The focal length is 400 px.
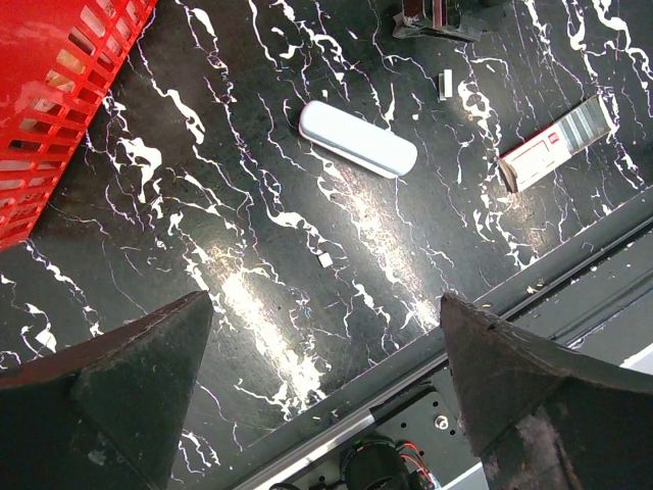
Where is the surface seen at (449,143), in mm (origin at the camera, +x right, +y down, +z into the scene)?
(121, -105, 394)

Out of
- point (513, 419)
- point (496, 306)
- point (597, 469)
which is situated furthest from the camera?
point (496, 306)

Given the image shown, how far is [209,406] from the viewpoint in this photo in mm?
390

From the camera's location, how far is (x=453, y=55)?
384 millimetres

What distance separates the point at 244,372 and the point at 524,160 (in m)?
0.35

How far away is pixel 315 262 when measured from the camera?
388mm

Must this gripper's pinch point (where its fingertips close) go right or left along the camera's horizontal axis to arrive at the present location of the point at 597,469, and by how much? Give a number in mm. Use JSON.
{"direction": "right", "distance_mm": 46}

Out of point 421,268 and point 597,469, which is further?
point 421,268

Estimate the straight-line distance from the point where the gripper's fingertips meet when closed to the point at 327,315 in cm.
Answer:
25.2

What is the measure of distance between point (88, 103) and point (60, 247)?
13.1 cm

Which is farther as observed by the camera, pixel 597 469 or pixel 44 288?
pixel 44 288

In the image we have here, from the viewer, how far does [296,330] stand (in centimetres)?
39.4

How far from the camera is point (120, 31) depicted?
11.78 inches

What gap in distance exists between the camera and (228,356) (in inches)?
15.23

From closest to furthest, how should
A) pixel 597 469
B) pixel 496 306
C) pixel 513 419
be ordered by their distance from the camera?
pixel 597 469
pixel 513 419
pixel 496 306

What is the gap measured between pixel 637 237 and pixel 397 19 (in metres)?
0.35

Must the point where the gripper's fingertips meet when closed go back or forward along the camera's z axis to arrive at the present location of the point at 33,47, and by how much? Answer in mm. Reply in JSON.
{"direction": "forward", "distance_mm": 64}

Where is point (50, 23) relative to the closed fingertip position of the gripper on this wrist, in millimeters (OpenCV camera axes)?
(-151, -143, 67)

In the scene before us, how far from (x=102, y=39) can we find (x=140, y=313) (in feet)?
0.75

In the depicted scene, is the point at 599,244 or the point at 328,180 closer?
the point at 328,180

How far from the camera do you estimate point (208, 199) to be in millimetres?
366

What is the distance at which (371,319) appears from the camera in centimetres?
40.5

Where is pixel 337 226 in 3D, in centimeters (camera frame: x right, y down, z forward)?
(0.9, -2.2, 38.7)

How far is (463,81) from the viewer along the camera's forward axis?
0.39m

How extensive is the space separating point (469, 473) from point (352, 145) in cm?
38.0

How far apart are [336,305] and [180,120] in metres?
0.23

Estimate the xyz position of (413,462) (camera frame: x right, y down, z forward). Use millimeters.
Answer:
(93, 231, 426)
